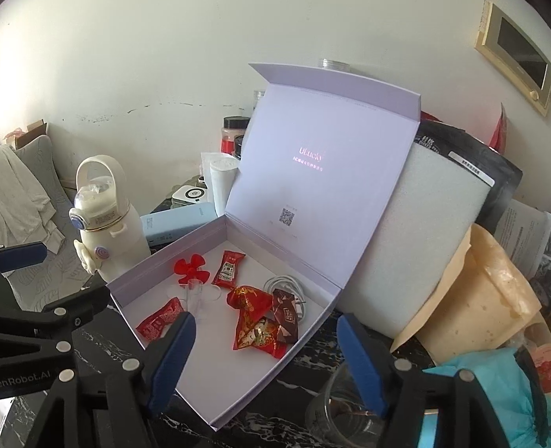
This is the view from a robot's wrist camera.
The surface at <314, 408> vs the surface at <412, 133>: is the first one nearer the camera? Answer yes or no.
yes

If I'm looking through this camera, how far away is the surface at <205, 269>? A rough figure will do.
37 cm

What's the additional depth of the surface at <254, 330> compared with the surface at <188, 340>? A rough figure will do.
18 cm

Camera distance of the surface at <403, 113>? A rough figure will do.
23 cm

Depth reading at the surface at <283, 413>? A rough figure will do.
21 cm

